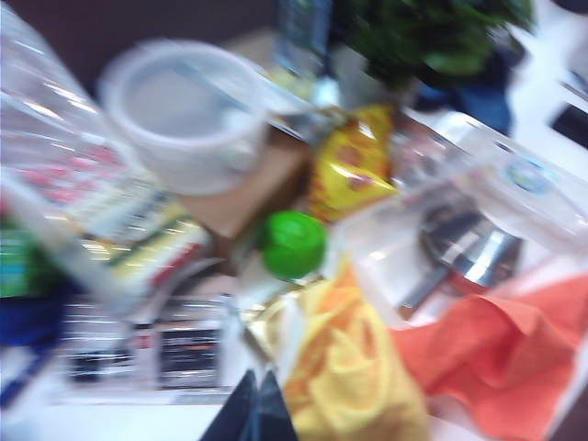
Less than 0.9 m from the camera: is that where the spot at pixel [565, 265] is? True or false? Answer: true
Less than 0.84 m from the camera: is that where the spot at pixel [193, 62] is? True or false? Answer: true
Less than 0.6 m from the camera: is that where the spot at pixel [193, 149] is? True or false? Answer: true
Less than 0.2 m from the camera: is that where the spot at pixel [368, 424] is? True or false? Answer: false
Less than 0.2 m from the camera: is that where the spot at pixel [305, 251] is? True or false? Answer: false
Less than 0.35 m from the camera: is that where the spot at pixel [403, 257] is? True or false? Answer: false
